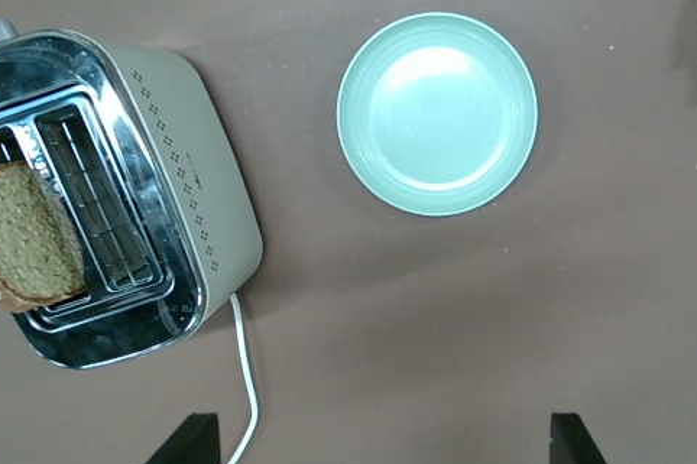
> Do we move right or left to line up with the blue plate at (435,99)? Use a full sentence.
With respect to the fingers, the blue plate at (435,99) is located on the right.
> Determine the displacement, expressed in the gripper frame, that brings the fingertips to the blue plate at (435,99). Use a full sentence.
The hand-frame displacement from the fingertips to the blue plate at (435,99) is 0.9 inches right, 5.6 inches up and 16.6 inches forward.
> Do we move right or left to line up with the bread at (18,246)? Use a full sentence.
With respect to the fingers, the bread at (18,246) is located on the left.
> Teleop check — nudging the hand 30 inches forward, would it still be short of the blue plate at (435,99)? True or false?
false
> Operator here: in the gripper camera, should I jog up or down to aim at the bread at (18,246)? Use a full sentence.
Aiming the end effector at the bread at (18,246) requires, in the camera image, a move up.
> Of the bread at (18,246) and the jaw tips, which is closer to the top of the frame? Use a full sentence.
The bread at (18,246) is closer to the top edge than the jaw tips.
